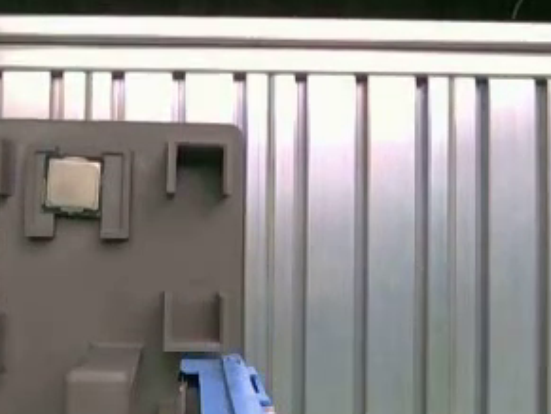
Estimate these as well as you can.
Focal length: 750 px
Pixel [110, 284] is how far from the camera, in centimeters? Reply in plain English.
Along the camera's viewing axis, pixel [110, 284] is 46.4 cm out.

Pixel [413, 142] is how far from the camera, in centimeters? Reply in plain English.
Along the camera's viewing axis, pixel [413, 142] is 50.3 cm out.

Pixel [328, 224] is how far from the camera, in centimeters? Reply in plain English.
Along the camera's viewing axis, pixel [328, 224] is 49.4 cm out.

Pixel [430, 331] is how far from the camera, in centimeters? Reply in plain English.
Along the camera's viewing axis, pixel [430, 331] is 50.0 cm out.

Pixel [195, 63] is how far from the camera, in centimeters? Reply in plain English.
Along the camera's viewing axis, pixel [195, 63] is 48.4 cm out.

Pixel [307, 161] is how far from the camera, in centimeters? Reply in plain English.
Along the camera's viewing axis, pixel [307, 161] is 49.4 cm out.

